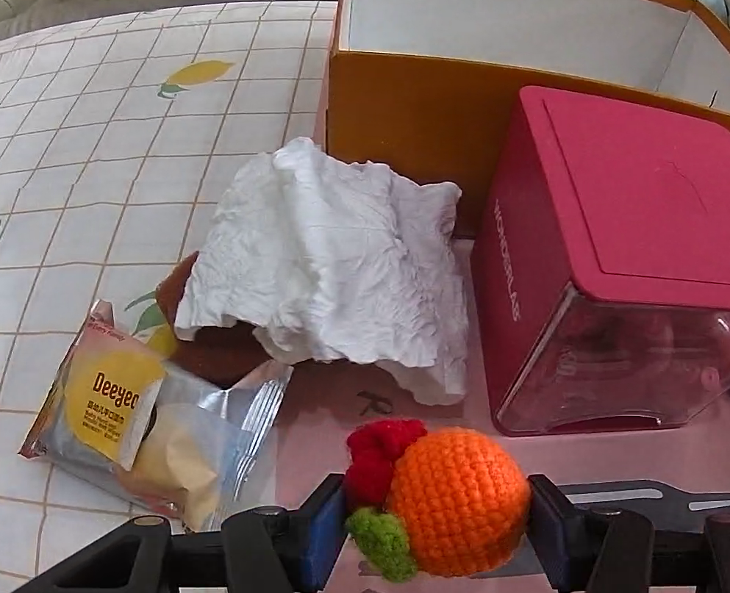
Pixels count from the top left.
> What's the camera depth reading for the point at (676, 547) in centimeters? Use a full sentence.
The photo places the point at (676, 547) at a depth of 7.9 cm.
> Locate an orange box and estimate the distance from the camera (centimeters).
(441, 110), 24.6 cm
